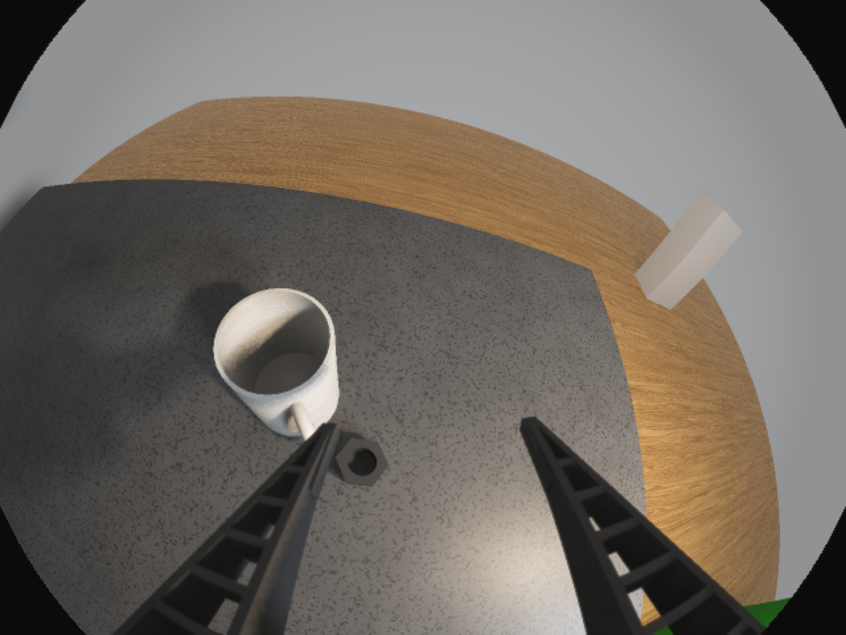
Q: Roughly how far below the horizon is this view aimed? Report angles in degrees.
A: ~51°
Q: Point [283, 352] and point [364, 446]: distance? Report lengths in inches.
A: ~4.9 in
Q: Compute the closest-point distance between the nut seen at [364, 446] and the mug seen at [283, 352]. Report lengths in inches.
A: ~0.4 in
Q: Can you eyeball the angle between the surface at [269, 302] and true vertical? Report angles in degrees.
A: ~0°
